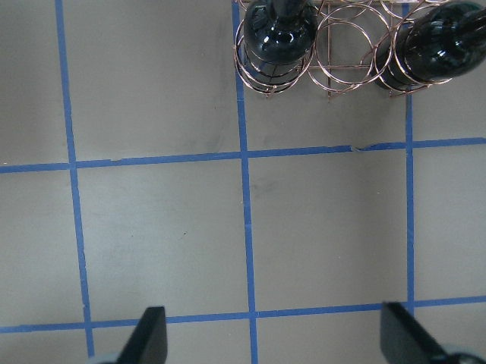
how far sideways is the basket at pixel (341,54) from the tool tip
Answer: Probably 12.2cm to the right.
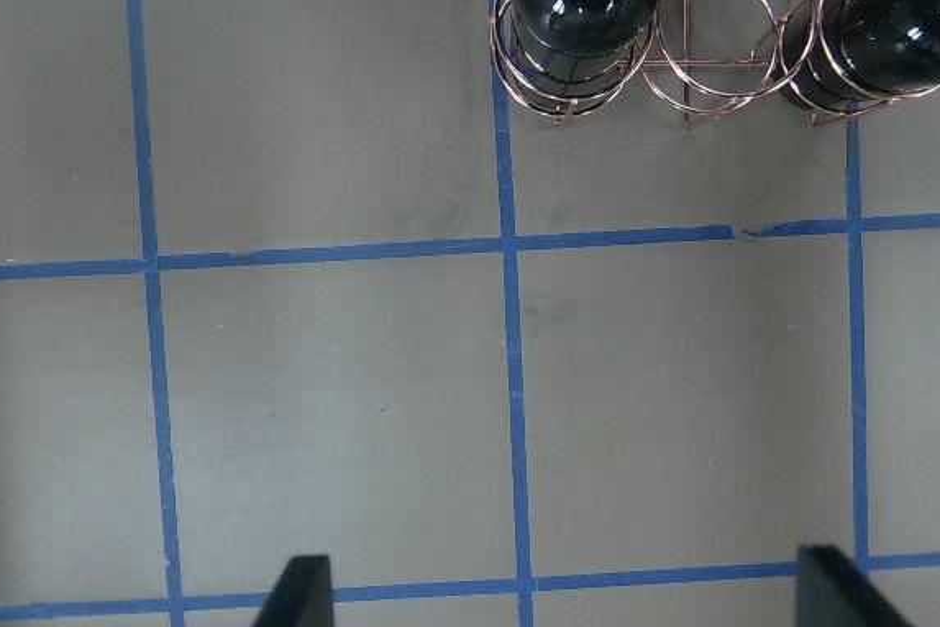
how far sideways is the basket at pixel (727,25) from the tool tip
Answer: Probably 13.9cm to the right.
